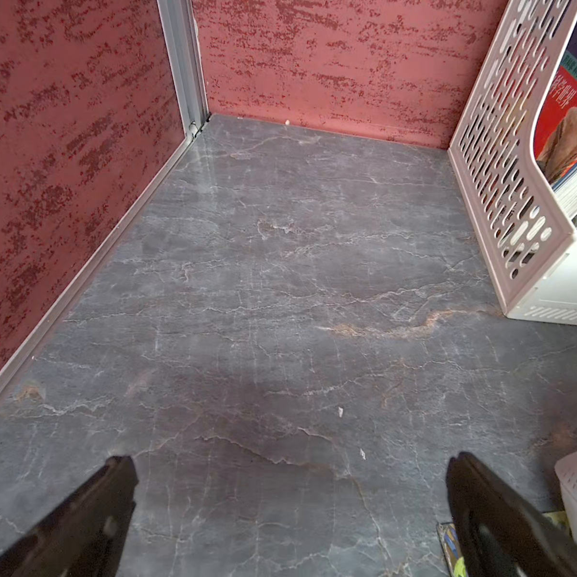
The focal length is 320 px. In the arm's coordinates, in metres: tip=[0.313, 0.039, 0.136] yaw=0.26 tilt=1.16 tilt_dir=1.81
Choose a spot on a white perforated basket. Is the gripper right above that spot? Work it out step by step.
White perforated basket: at (569, 277)
Going straight down, the gripper lands at: (282, 522)
Gap right in the image ≈ 0.210 m
Gap up in the image ≈ 0.138 m
Image right, in the arm's axes = (cos(yaw), sin(yaw)) = (cos(0.26), sin(0.26)) = (0.966, 0.257)
Image up, in the arm's axes = (-sin(yaw), cos(yaw)) = (-0.257, 0.966)
Move = gap right · image right + gap up · image up = 0.210 · (0.966, 0.257) + 0.138 · (-0.257, 0.966) = (0.167, 0.187) m
Target = tip + move = (0.313, 0.039) + (0.167, 0.187) = (0.480, 0.226) m
Length of the move = √(0.167² + 0.187²) = 0.251 m
Lined up (within 0.02 m)? 0.251 ≥ 0.02, so no
